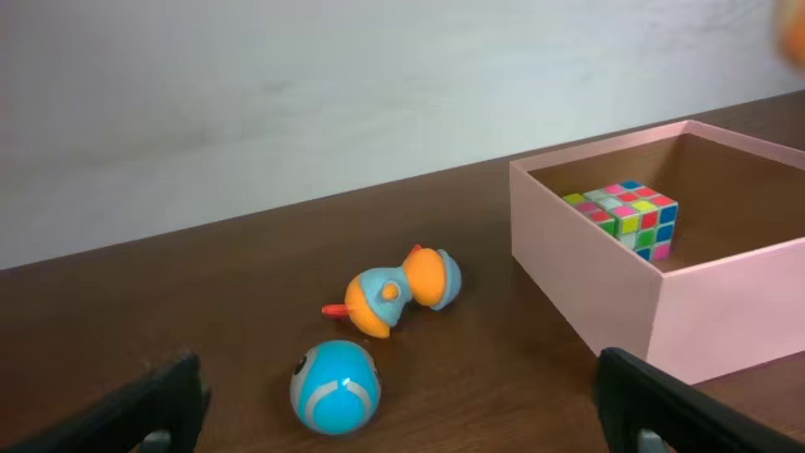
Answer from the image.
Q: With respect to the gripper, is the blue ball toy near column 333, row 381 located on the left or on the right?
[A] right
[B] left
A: B
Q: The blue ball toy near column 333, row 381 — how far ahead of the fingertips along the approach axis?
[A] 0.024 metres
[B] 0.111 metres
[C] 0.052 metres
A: B
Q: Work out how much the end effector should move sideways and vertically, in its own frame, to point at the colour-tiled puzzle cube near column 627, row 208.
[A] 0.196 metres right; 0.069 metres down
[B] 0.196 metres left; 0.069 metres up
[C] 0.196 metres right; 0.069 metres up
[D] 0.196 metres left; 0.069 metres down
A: A
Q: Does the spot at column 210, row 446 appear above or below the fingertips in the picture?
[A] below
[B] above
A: A
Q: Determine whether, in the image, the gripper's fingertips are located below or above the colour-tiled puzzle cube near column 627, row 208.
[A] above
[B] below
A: B
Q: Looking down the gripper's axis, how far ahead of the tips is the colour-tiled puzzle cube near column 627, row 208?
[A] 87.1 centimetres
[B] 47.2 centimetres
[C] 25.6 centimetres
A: C
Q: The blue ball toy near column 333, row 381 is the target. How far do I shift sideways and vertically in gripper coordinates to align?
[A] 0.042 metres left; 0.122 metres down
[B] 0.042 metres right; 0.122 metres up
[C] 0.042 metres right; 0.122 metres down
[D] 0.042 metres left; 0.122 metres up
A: A
